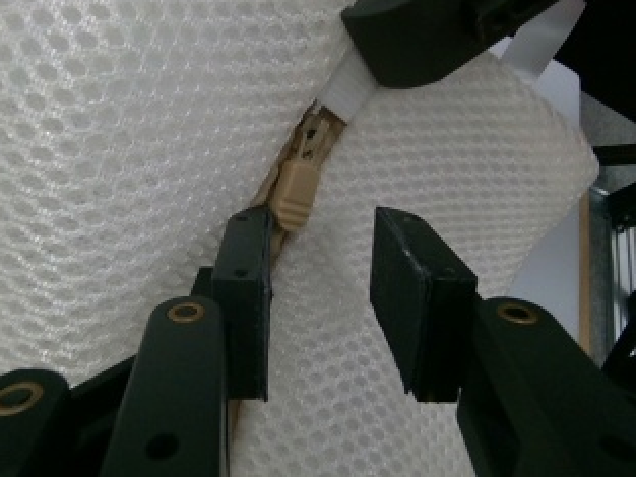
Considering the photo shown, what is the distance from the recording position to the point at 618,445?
47 millimetres

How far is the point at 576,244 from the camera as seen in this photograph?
0.214m

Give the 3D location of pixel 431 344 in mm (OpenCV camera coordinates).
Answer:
(18, 17, 72)

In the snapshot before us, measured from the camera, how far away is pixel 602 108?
1331 mm

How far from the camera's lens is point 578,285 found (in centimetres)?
20.6

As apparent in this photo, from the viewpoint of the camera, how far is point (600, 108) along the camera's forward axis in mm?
1333

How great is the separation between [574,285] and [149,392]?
0.202 meters

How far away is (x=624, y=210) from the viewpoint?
4.214ft

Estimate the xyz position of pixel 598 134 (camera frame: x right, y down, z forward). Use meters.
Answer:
(0.802, -0.298, 1.336)

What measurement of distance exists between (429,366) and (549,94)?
0.228m

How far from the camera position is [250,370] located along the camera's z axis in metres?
0.075

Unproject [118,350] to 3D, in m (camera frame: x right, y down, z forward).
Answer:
(-0.046, 0.026, 0.098)

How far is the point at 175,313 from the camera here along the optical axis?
7.0 centimetres

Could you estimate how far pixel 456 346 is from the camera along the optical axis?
7.2 centimetres
